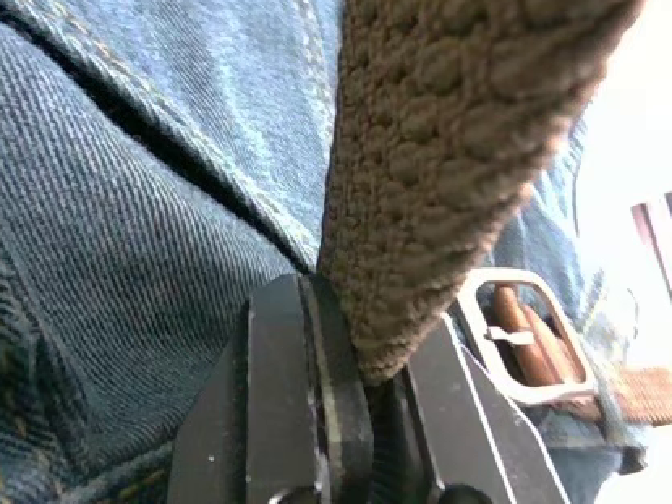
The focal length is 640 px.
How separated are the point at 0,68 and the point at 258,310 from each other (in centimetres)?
4.6

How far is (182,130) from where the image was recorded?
0.109 metres

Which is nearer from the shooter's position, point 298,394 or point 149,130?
point 298,394

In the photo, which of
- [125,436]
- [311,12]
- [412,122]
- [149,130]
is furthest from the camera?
[311,12]

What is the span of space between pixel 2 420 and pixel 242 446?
0.029m

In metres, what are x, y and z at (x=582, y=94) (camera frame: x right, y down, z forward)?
(0.018, -0.012, 0.050)

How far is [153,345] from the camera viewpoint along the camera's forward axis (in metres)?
0.091

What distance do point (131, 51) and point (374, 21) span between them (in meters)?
0.063

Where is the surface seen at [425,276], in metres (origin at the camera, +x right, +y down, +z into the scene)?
(0.008, 0.002, 0.058)

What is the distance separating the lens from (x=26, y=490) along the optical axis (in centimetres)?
6.6

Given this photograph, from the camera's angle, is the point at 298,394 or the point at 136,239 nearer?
the point at 298,394

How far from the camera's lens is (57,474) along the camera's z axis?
7.0cm

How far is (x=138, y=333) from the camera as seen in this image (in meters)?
0.090

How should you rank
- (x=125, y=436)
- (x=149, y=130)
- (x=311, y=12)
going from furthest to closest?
(x=311, y=12) > (x=149, y=130) > (x=125, y=436)

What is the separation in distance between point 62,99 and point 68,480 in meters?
0.051

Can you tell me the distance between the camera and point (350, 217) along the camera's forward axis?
0.223ft

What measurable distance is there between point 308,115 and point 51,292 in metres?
0.088

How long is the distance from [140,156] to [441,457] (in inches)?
2.56

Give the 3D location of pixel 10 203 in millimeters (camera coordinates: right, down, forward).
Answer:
(-40, -6, 77)

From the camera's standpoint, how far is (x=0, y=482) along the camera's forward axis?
2.54 inches

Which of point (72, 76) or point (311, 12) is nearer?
point (72, 76)

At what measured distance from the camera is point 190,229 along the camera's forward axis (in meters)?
0.099

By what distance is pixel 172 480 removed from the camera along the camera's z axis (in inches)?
2.25
